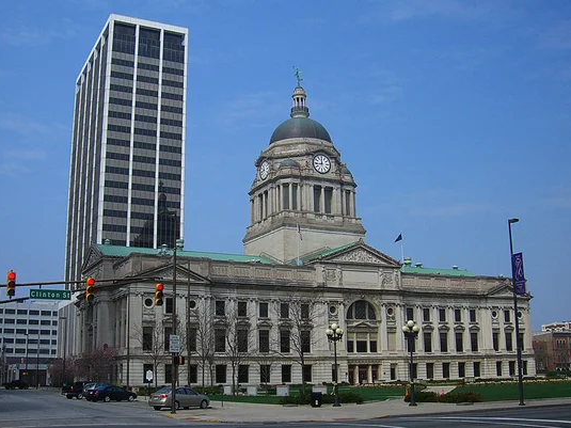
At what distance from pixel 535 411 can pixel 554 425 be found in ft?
35.9

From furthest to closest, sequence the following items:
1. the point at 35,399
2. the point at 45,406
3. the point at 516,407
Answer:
the point at 35,399
the point at 45,406
the point at 516,407

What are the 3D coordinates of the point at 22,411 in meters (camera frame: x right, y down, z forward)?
(-16.59, 12.48, 45.31)

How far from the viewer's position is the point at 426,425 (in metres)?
30.2

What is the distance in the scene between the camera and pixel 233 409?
158 ft

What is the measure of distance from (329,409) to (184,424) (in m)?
13.2

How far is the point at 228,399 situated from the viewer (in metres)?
60.5

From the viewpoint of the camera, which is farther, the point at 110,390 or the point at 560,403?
the point at 110,390

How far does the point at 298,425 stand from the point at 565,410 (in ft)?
49.7

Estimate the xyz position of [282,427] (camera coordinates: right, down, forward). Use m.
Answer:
(-0.14, 9.36, 31.48)

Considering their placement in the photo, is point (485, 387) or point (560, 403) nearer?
point (560, 403)

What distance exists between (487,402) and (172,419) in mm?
21245

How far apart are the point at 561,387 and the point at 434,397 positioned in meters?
22.5

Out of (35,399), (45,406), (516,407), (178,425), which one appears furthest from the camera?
(35,399)

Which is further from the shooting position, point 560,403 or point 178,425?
point 560,403

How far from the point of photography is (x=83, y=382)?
74171 millimetres

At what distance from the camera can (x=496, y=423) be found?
29876 mm

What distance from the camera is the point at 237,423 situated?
3630cm

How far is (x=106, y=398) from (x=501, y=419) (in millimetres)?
38395

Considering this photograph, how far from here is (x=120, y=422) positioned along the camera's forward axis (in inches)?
1400

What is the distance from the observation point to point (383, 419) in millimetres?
36049

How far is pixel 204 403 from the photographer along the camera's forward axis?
5045 centimetres

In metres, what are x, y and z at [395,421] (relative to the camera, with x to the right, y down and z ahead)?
(5.30, 9.99, 34.64)
